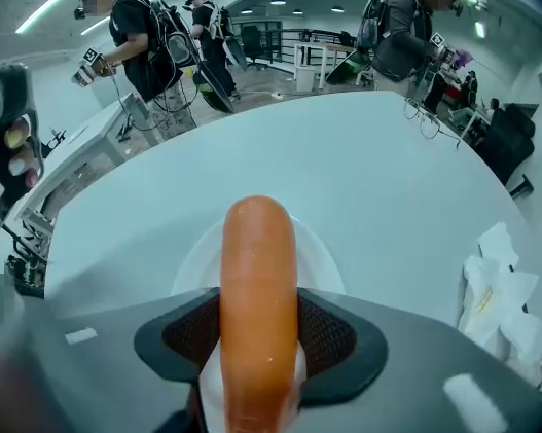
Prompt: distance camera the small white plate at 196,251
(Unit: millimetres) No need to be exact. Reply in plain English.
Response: Seen from the camera, the small white plate at 196,251 lies at a depth of 147 mm.

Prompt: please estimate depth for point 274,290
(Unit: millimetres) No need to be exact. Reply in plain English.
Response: The range from the camera to point 274,290 is 80 mm.

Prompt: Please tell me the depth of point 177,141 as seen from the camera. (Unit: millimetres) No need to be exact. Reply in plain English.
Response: Point 177,141 sits 218 mm from the camera.

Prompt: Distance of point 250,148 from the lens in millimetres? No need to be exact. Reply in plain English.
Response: Looking through the camera, point 250,148 is about 208 mm away.

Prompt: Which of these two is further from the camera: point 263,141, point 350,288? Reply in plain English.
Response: Of the two, point 263,141 and point 350,288, the farther is point 263,141.

